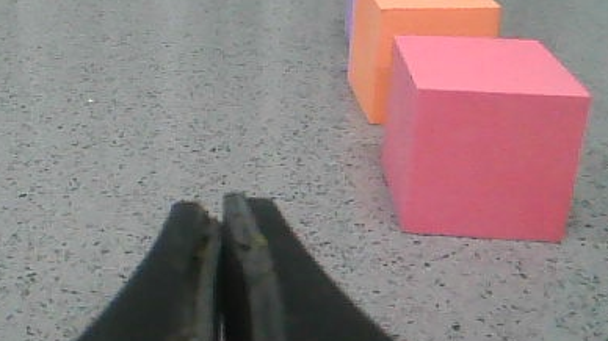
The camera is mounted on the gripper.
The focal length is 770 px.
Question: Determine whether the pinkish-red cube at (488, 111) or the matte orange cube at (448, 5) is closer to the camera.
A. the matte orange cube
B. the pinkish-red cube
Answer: B

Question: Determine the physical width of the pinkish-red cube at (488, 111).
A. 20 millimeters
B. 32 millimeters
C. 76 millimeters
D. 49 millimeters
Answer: C

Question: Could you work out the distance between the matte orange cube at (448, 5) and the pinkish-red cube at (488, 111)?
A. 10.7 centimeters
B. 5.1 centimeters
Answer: A

